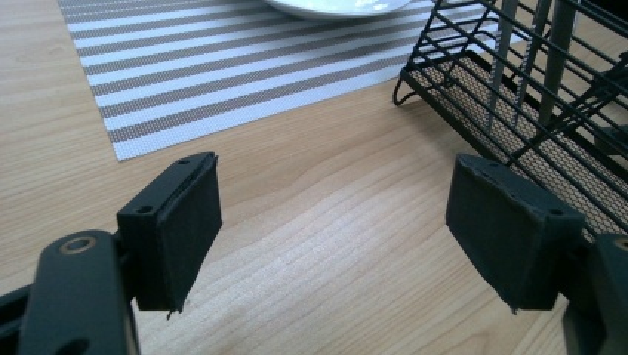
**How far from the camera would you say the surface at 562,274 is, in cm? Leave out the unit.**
7.0

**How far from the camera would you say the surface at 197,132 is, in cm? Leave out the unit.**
20.5

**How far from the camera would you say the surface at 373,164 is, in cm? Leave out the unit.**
21.4

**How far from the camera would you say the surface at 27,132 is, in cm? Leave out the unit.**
18.4

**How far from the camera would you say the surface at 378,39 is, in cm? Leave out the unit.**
31.2

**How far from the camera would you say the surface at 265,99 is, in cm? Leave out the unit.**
23.4

